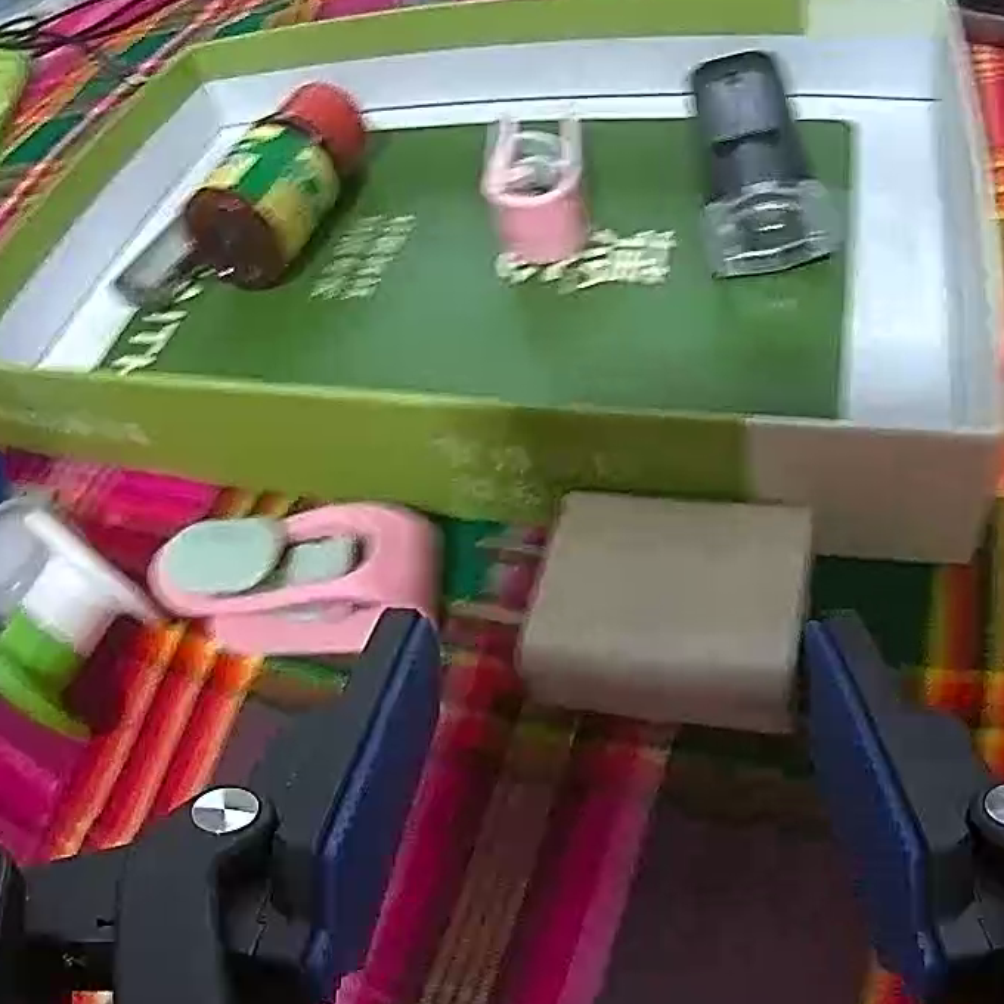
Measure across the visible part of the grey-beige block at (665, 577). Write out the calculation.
Physical size ≈ 3.4 cm
Endpoints: (654, 724), (672, 499)
Size in pixels = √((672 - 654)² + (724 - 499)²) = 226 px
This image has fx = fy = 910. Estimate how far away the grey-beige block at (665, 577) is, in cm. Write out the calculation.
Depth = focal length × physical size / size in pixels = 910 × 3.4 / 226 = 13.7 cm
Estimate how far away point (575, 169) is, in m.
0.202
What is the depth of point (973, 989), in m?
0.063
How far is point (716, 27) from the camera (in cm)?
22.8
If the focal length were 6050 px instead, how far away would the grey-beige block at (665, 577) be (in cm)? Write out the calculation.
Depth = focal length × physical size / size in pixels = 6050 × 3.4 / 226 = 91.0 cm
